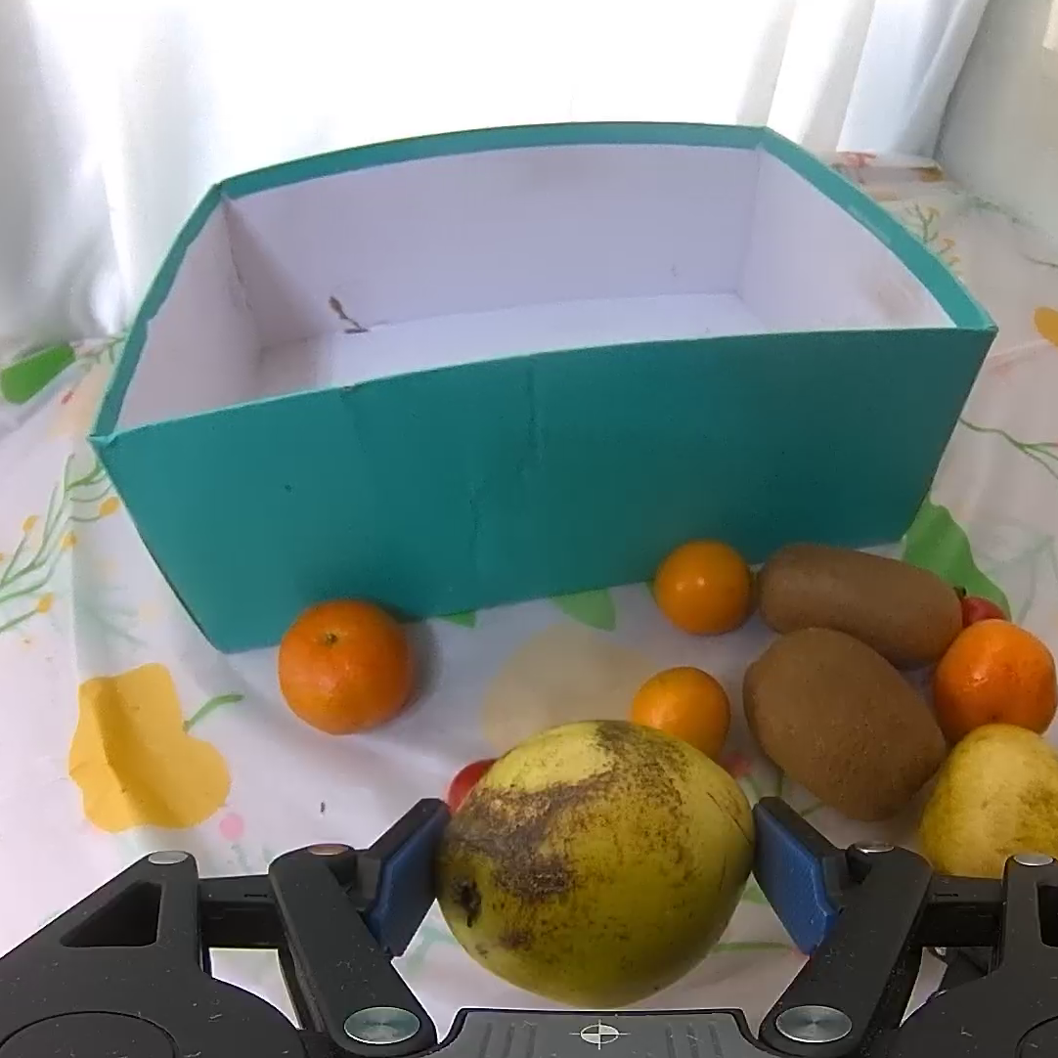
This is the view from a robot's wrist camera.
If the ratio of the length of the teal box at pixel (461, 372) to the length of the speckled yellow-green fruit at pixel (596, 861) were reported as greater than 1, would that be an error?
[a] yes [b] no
b
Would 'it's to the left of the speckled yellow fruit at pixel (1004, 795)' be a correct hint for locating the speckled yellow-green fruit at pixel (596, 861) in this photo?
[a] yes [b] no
a
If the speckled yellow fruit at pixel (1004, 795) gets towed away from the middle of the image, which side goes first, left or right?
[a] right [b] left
a
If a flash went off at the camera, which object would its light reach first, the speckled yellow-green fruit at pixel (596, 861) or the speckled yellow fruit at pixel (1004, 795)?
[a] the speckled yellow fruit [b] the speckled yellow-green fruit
b
